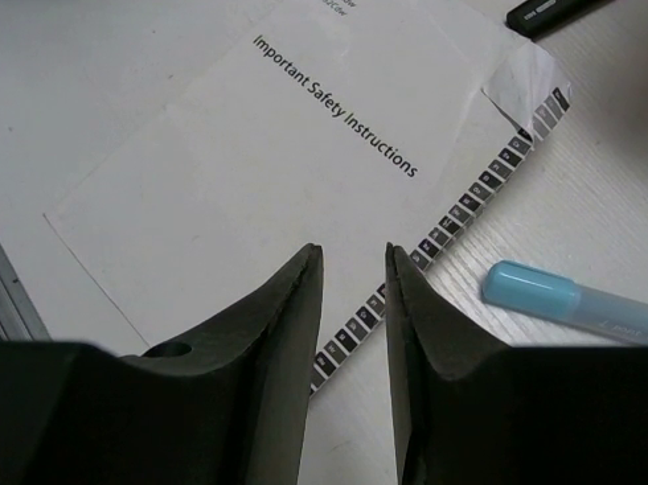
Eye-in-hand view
Is the blue marker seen at (513, 286) within a radius of 200 millimeters around the gripper fingertips?
=> Yes.
